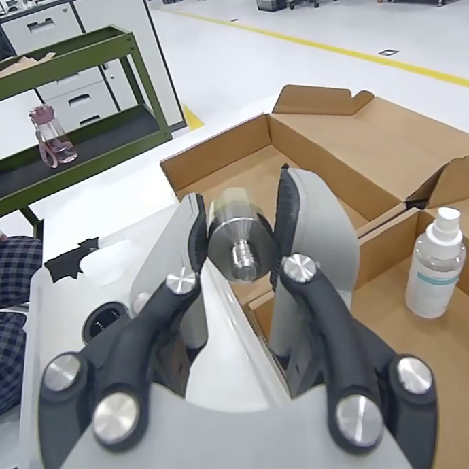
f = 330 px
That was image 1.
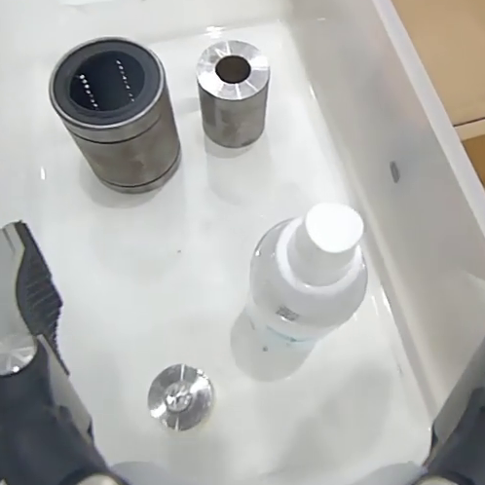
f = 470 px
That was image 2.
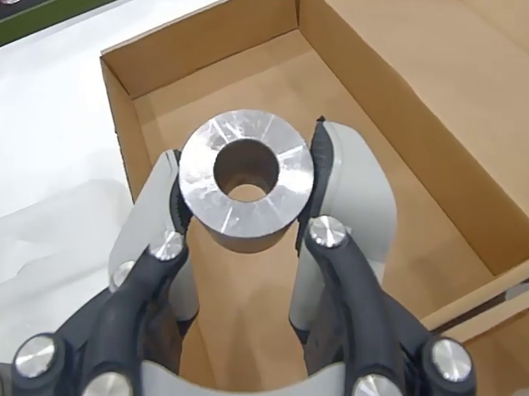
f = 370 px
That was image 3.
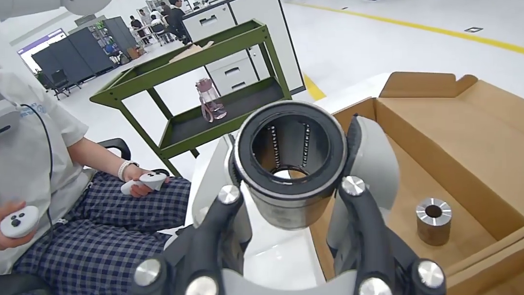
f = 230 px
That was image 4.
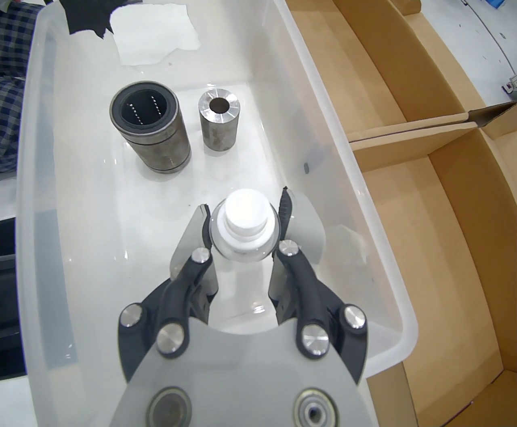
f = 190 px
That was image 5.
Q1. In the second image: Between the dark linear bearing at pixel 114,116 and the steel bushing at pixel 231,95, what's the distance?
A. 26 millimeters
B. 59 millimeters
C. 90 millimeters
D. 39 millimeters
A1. B

